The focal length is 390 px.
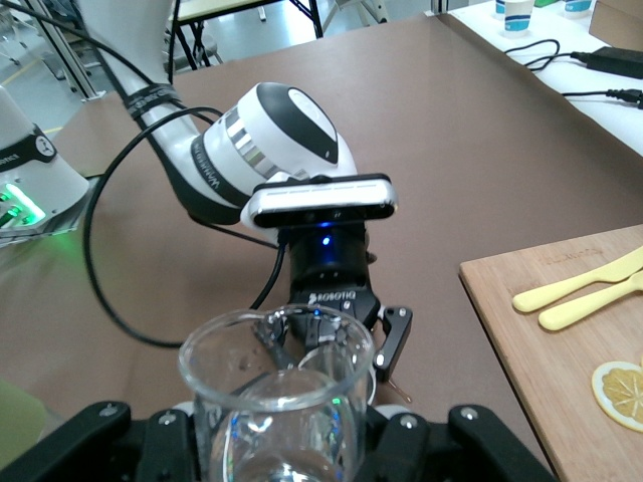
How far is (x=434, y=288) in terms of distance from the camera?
1.504ft

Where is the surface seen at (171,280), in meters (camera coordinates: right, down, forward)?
(-0.220, 0.055, 0.558)

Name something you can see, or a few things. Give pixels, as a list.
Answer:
- clear glass [276,402]

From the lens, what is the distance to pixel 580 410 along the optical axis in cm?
32.0

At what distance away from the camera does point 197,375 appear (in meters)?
0.116

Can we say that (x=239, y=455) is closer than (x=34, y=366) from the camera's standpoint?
Yes

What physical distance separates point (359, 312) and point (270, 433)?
0.146 m

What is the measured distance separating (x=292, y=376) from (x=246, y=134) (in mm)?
229

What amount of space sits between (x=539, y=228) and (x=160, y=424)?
50.5cm

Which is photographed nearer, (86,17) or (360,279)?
(360,279)

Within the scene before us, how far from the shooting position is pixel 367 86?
90.4 centimetres

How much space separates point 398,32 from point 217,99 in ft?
1.858

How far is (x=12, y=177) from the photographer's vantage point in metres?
0.671

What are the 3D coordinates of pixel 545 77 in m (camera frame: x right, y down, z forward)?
(0.444, -0.331, 0.773)

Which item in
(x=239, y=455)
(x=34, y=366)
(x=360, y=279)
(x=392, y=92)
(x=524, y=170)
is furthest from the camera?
(x=392, y=92)

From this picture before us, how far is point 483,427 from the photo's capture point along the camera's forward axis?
0.325 ft

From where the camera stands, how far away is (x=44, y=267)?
25.19 inches

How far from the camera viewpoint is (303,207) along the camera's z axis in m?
0.256
